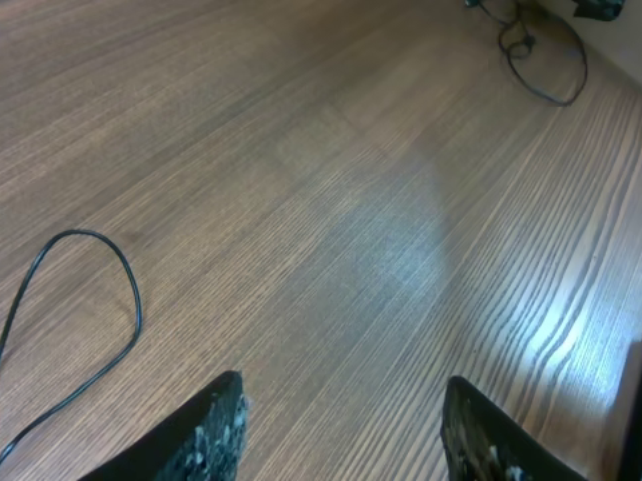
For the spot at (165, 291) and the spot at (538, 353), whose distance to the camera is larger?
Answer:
the spot at (538, 353)
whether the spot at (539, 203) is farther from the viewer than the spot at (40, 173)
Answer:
yes
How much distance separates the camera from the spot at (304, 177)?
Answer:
0.433 metres
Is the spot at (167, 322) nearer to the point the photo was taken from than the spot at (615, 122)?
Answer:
yes
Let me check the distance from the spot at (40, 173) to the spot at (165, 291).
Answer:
0.145 metres
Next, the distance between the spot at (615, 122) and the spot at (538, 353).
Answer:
0.418 metres
